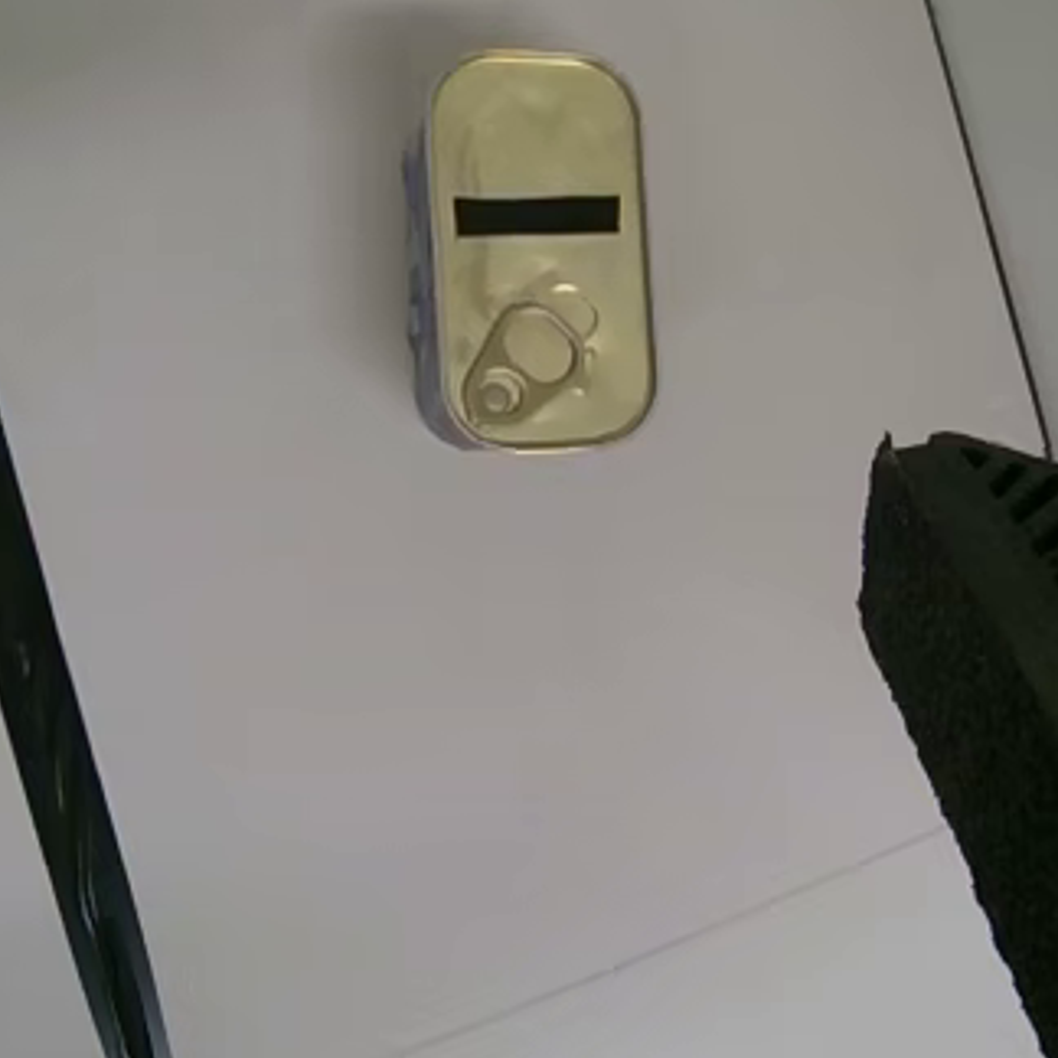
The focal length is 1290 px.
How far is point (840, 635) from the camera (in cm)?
38.4
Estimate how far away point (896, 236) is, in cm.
40.1
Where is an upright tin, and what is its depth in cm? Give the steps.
Position in the image: (543, 204)
Opposite edges: (521, 55), (537, 450)
Apparent size = √((537 − 521)² + (450 − 55)²) = 395 px
Actual size ≈ 9.9 cm
Distance = focal length × actual size / apparent size = 1290 × 9.9 / 395 = 32.3 cm
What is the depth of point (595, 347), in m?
0.32
